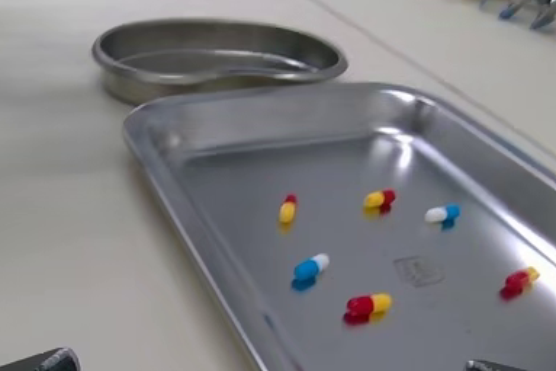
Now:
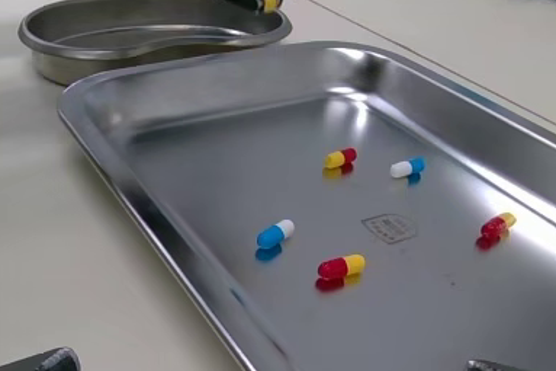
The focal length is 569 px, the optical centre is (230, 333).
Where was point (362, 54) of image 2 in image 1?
[411, 98]
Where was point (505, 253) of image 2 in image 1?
[526, 306]
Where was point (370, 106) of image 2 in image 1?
[414, 149]
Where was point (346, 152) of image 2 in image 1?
[386, 193]
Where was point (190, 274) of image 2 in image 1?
[230, 298]
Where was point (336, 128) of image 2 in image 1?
[379, 167]
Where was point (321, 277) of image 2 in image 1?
[349, 311]
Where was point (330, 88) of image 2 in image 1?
[378, 127]
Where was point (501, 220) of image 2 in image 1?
[525, 274]
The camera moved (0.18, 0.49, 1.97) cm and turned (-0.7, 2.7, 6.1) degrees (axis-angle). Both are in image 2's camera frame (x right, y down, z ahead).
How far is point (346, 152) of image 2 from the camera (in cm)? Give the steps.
Match in image 1: (386, 193)
Lens distortion: small
Without the rotation = (386, 193) rotated by (0.7, -2.7, -6.1) degrees = (342, 173)
Disparity in y = 173 - 152 = 21 px
Pixels from centre = 173 - 333 = -160 px
Depth = (focal length * move down - pixels from centre * move ahead) / disparity = (569 * 0.49 - (-160) * 1.97) / 21 = (278.81 - (-315.2)) / 21 = 594.01 / 21 = 28.3 cm
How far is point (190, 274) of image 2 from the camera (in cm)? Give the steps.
Match in image 1: (230, 298)
Lens distortion: small
Without the rotation = (230, 298) rotated by (0.7, -2.7, -6.1) degrees = (199, 293)
Disparity in y = 293 - 274 = 19 px
Pixels from centre = 293 - 333 = -40 px
Depth = (focal length * move down - pixels from centre * move ahead) / disparity = (569 * 0.49 - (-40) * 1.97) / 19 = (278.81 - (-78.8)) / 19 = 357.61 / 19 = 18.8 cm
